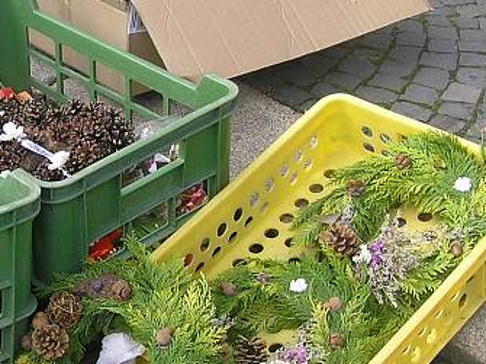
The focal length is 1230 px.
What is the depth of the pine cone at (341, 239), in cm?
316.8
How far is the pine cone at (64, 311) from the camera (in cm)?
285.2
